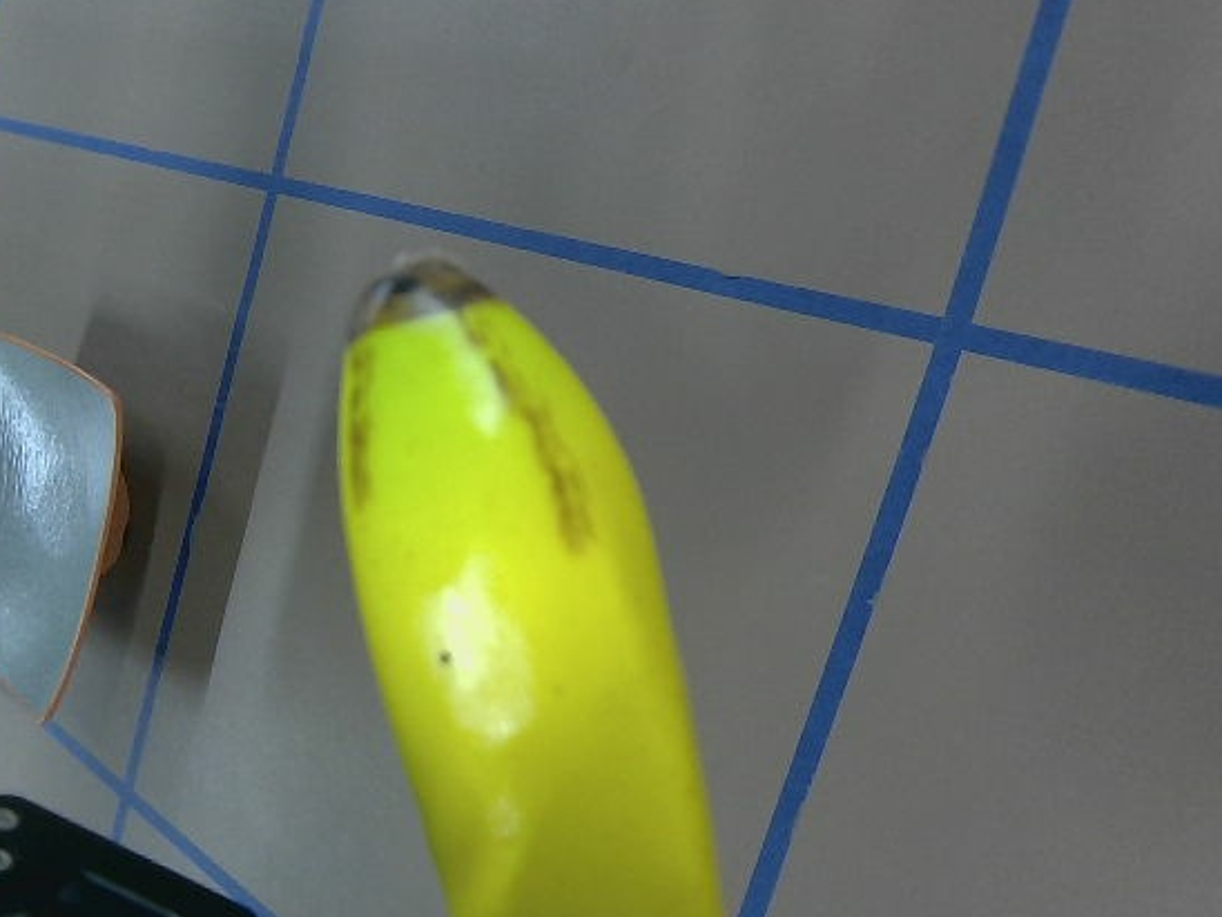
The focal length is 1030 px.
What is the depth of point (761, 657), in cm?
41.9
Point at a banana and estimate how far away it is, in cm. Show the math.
Position in the image: (511, 594)
Opposite edges: (377, 675), (668, 612)
Span in the image = √((668 − 377)² + (675 − 612)²) = 298 px
Real span ≈ 3.8 cm
Depth = focal length × real span ÷ span in the image = 1030 × 3.8 ÷ 298 = 13.1 cm
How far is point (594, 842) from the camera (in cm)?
12.0
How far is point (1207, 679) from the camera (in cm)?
32.9
